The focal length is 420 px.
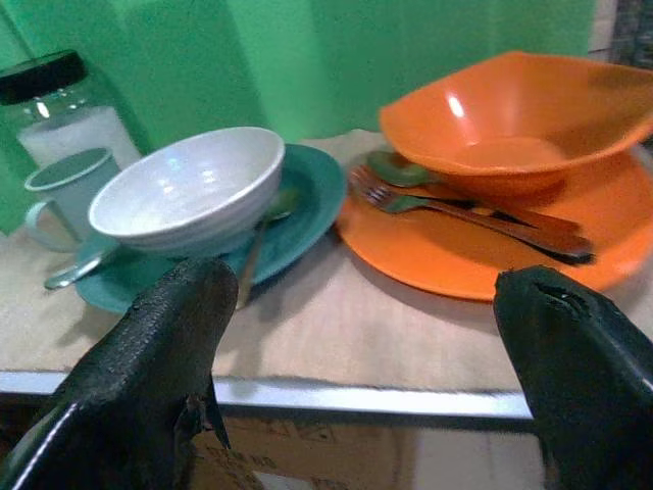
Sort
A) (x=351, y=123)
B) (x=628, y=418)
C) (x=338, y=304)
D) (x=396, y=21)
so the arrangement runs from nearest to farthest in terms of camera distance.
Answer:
(x=628, y=418), (x=338, y=304), (x=396, y=21), (x=351, y=123)

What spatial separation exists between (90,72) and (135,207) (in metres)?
0.213

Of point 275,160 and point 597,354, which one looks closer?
point 597,354

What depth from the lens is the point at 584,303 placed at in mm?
74

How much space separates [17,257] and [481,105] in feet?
1.565

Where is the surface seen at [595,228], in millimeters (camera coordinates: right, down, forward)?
(171, -11, 266)

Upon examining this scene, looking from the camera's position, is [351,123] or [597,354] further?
[351,123]

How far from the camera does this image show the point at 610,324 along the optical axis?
6.9cm

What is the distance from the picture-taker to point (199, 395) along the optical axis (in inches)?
3.14

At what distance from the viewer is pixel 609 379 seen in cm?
6.4

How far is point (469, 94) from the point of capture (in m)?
0.369

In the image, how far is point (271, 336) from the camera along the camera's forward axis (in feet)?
0.879

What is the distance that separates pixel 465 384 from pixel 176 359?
18.5cm

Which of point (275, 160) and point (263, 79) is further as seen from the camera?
point (263, 79)

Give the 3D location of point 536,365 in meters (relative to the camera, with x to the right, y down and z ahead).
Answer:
(0.041, 0.024, 0.082)

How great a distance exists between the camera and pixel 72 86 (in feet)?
1.368

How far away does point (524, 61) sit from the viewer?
1.178ft

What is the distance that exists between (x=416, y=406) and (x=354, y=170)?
0.688 feet

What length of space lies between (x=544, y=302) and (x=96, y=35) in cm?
52.3

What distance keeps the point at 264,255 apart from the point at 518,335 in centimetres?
22.8

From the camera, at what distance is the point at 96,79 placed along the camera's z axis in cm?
46.8

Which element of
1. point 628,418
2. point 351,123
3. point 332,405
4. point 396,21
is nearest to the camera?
point 628,418

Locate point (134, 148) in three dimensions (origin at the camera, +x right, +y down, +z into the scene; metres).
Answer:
(-0.234, -0.115, 0.498)
